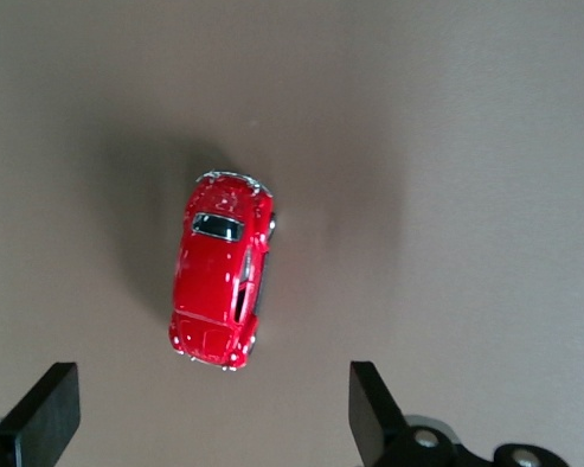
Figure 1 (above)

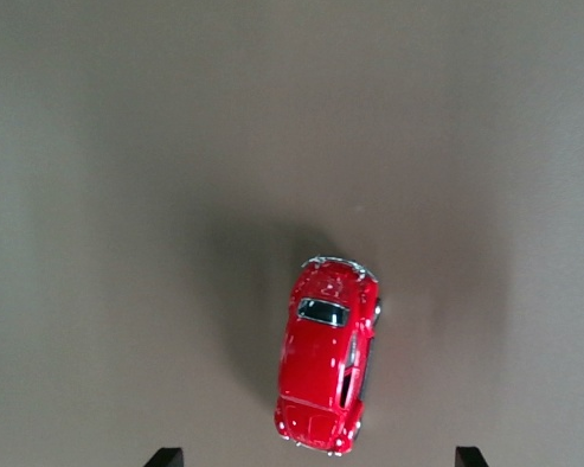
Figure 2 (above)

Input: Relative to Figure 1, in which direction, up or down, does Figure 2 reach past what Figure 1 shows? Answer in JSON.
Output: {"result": "up"}
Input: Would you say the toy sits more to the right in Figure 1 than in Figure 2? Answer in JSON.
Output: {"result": "no"}
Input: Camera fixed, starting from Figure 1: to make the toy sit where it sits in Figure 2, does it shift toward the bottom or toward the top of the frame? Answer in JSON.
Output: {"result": "toward the bottom"}
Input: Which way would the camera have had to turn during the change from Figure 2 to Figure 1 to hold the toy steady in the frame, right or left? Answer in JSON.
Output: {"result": "left"}
